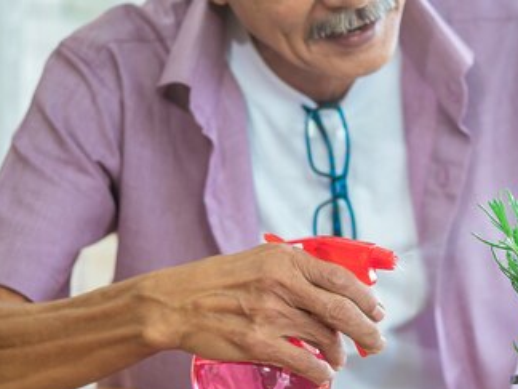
I need the actual distance from the spray bottle seen at <277, 386> to the blue eyeglasses seen at <330, 168>, not the on-screen one.
Answer: Somewhere around 0.63 m.
Depth reading at the red spray nozzle seen at <346, 253>?
Answer: That's 1.57 m.
How far off is the blue eyeglasses from whoever took this picture?
Answer: About 2.21 m.
depth from camera for the spray bottle
Answer: It's roughly 1.61 m from the lens.
What is the depth separation between pixel <294, 335> and pixel <406, 237>, the farther of the two?
Answer: 0.60 m behind.
Compute the depth of pixel <299, 314> in camera coordinates.
Answer: Depth: 1.60 m.
In three-dimensional space, how far apart are the red spray nozzle seen at <346, 253> and pixel <299, 314>?
Answer: About 0.06 m apart.
camera to pixel <298, 335> distance pls
Answer: The depth is 1.61 m.
